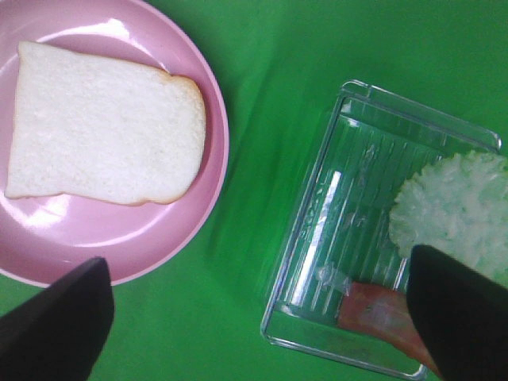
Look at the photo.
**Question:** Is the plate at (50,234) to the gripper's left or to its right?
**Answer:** Left, I think.

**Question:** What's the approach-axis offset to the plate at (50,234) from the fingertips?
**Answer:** 16.3 centimetres in the pointing direction.

